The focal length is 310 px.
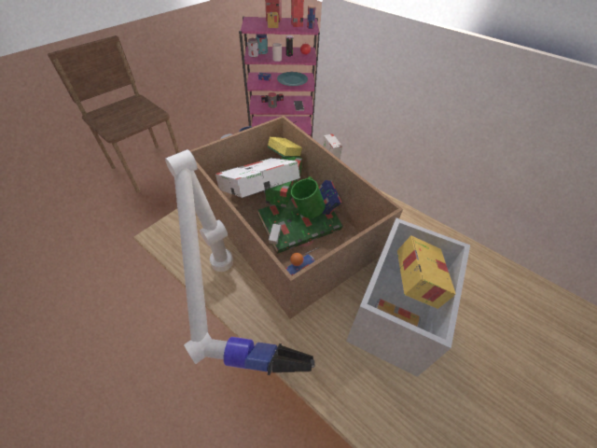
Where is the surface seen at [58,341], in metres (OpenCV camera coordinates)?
(-1.227, 0.598, 1.602)

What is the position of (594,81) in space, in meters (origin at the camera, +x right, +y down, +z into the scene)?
(0.808, -0.388, 0.856)

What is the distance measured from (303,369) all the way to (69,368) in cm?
143.1

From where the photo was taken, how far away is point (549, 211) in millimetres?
1125

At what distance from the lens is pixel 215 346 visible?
0.751 m

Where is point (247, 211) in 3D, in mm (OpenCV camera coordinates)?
(-190, -47, 1173)

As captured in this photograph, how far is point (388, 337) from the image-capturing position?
29.29 inches

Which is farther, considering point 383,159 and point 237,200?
point 383,159

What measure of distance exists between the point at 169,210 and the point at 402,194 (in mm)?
1564

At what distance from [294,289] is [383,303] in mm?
270

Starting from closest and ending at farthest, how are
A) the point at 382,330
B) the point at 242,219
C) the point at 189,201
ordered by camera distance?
the point at 382,330
the point at 189,201
the point at 242,219

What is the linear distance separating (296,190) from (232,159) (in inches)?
11.90

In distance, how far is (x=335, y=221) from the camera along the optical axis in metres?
1.090

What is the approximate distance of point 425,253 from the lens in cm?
80.5

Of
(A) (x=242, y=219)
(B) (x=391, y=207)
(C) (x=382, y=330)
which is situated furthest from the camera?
(B) (x=391, y=207)

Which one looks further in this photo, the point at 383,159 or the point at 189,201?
the point at 383,159

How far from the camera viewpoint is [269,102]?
104.47 inches

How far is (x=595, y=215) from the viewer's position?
3.406 feet

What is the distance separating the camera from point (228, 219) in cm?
98.0

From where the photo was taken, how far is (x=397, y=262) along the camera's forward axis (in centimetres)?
99.0

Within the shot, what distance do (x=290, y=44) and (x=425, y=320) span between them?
2192 millimetres

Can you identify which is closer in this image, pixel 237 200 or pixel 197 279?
pixel 197 279

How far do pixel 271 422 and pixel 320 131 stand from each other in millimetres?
1407
